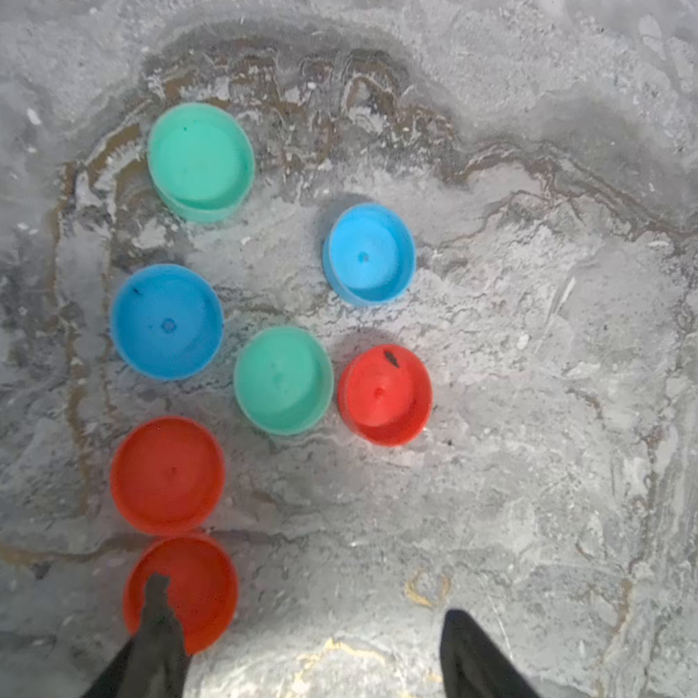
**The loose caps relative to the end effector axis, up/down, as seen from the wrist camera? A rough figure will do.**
Up 3 cm

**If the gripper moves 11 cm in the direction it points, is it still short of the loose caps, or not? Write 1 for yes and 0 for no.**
0

